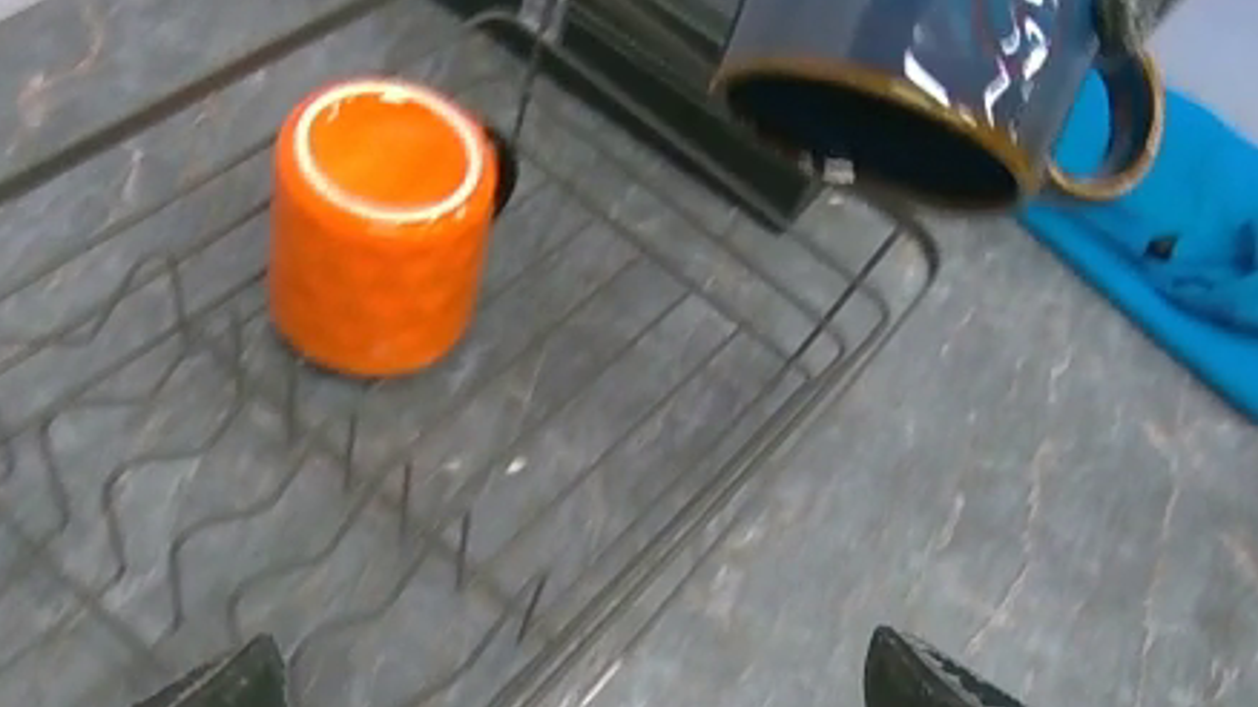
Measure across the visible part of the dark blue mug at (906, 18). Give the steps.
Real span ≈ 6.0 cm
Endpoints: (736, 18), (1092, 18)
Span in the image = 1092 - 736 = 356 px
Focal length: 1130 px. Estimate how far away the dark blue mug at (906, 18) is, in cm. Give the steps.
Depth = focal length · real span / span in the image = 1130 · 6.0 / 356 = 19.0 cm
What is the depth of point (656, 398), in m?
0.533
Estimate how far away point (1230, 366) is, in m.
0.619
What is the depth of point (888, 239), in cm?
62.1
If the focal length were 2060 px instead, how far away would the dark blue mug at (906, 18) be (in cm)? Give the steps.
Depth = focal length · real span / span in the image = 2060 · 6.0 / 356 = 34.7 cm
